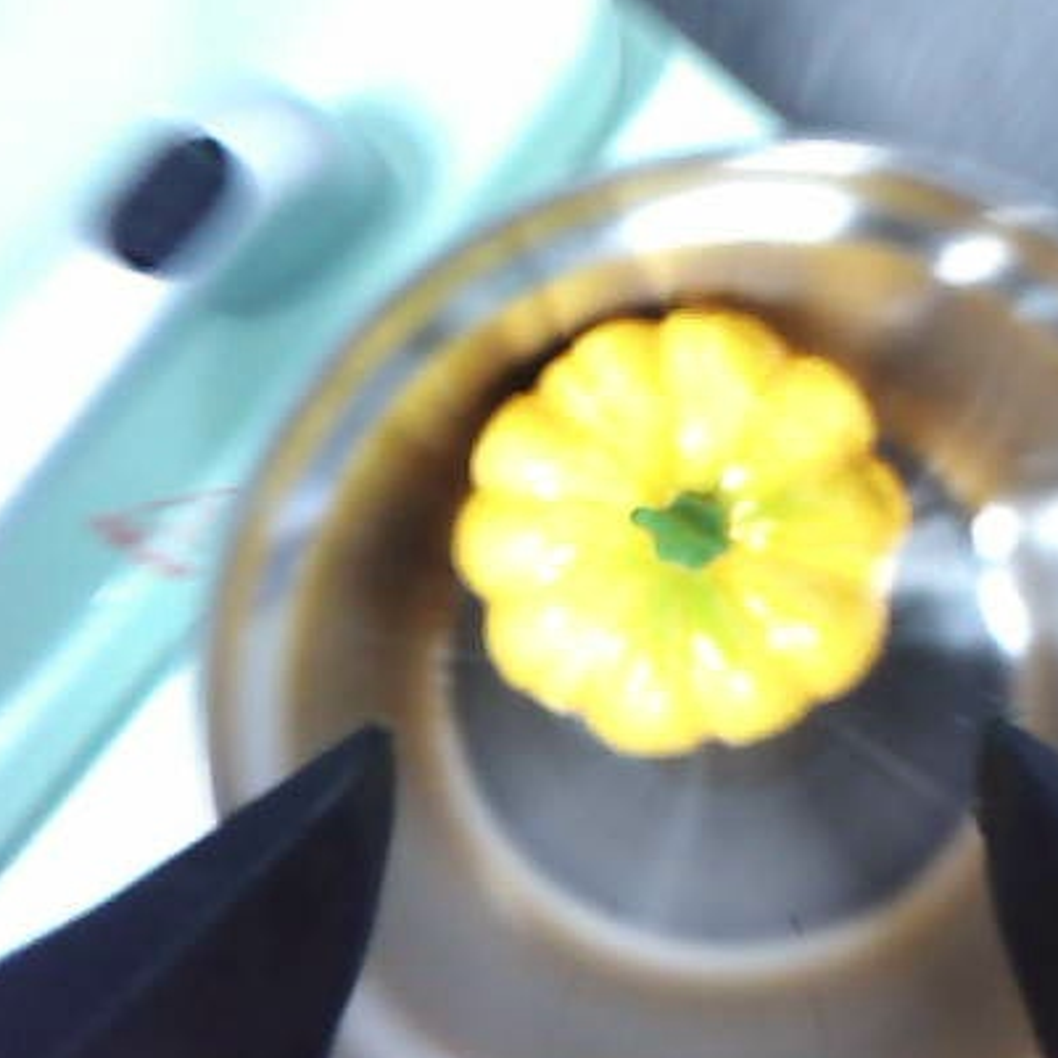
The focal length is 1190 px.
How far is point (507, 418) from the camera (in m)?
0.194
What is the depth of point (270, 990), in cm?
9.4
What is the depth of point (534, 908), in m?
0.222
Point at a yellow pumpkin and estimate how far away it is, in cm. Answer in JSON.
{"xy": [682, 523], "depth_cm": 18.8}
